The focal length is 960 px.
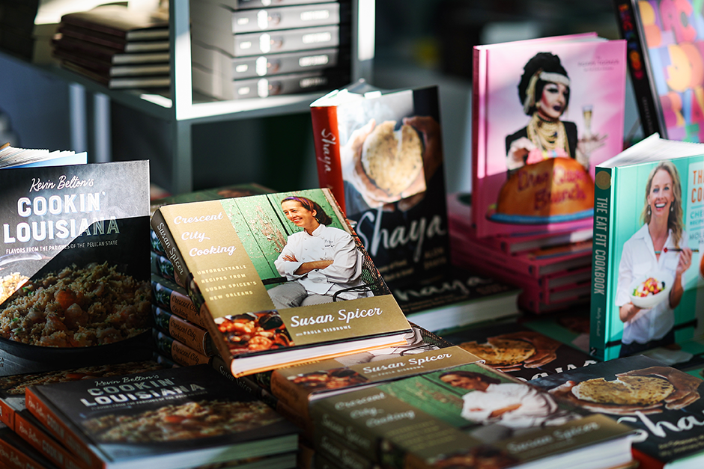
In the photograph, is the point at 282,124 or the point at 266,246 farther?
the point at 282,124

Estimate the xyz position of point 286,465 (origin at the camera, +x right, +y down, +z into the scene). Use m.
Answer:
(-0.07, 0.26, 1.06)

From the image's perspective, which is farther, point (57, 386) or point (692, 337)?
point (692, 337)

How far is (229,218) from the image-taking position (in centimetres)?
131

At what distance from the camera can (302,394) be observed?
107 centimetres

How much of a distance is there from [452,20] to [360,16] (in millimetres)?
3726

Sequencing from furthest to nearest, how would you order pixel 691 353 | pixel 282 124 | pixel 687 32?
pixel 282 124, pixel 687 32, pixel 691 353

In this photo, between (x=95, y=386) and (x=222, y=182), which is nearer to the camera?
(x=95, y=386)

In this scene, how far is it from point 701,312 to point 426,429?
2.50 feet

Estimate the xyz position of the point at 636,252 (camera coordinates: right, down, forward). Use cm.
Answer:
(43, 3, 142)

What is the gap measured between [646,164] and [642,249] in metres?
0.13

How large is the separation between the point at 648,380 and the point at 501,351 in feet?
0.96

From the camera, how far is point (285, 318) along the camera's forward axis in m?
1.21

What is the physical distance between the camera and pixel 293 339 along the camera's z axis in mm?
1181

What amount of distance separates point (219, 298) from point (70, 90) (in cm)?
158

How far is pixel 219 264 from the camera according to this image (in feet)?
4.09

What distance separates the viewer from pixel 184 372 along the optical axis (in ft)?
3.99

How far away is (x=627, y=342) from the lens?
1.45 m

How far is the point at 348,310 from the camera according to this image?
1.25 metres

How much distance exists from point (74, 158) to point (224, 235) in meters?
0.26

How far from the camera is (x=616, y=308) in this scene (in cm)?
142

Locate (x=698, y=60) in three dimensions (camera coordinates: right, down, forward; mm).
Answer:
(647, -324, 1791)

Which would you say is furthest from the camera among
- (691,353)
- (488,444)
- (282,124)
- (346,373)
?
(282,124)
